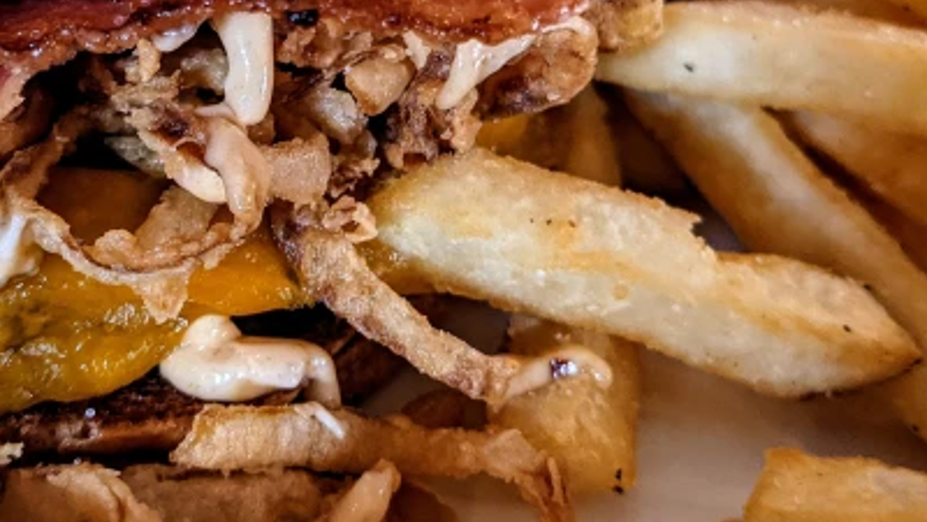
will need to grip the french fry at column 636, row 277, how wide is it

1.5cm.

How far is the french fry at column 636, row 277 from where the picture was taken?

18.1cm.

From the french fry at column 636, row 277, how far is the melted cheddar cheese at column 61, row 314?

6.0cm.

